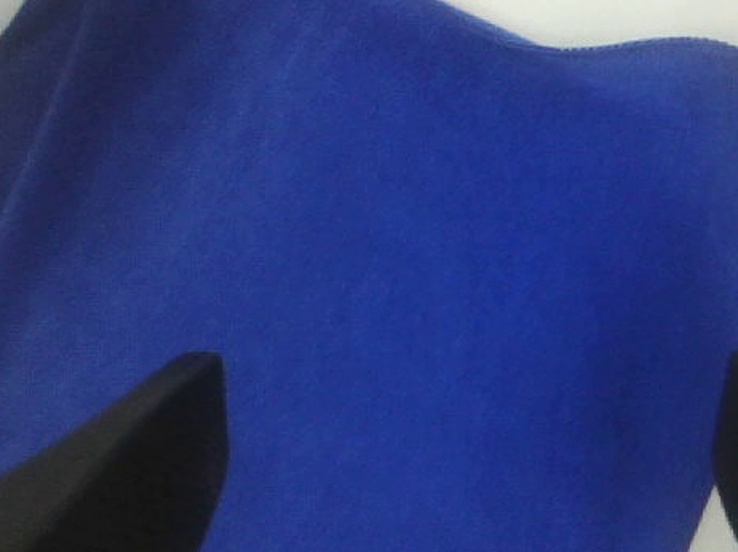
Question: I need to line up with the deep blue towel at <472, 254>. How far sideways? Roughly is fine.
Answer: 4 millimeters right

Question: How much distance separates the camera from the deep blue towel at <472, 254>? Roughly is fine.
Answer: about 273 millimeters

